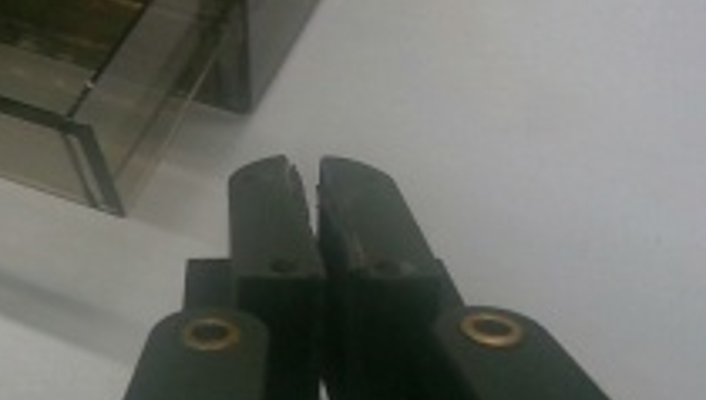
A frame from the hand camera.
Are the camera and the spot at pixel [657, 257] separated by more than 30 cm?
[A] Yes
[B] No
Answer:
B
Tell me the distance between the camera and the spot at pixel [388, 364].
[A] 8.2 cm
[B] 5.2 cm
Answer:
A
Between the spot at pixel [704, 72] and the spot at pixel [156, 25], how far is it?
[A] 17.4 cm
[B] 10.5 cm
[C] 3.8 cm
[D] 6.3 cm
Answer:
A
